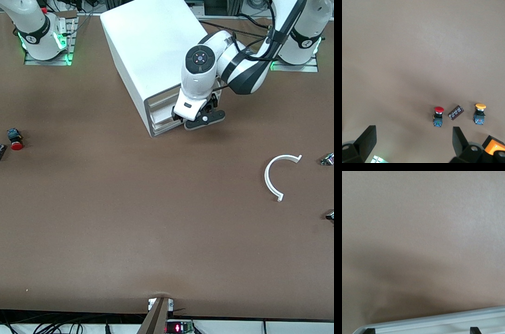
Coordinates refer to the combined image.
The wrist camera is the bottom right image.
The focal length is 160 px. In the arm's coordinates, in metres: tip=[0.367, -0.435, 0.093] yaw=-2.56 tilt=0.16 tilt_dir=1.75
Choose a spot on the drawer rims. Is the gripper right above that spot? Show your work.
Drawer rims: at (456, 328)
Where the gripper would land: (430, 294)
Offset right in the image ≈ 0.041 m
Offset up in the image ≈ -0.040 m
Image right, in the arm's axes = (cos(yaw), sin(yaw)) = (cos(-2.56), sin(-2.56)) = (-0.836, -0.549)
Image up, in the arm's axes = (-sin(yaw), cos(yaw)) = (0.549, -0.836)
Move = offset right · image right + offset up · image up = 0.041 · (-0.836, -0.549) + (-0.040) · (0.549, -0.836) = (-0.056, 0.011) m
New position = tip + move = (0.367, -0.435) + (-0.056, 0.011) = (0.311, -0.424) m
Length of the move = √((-0.056)² + 0.011²) = 0.057 m
Lined up (within 0.02 m)? 0.057 ≥ 0.02, so no
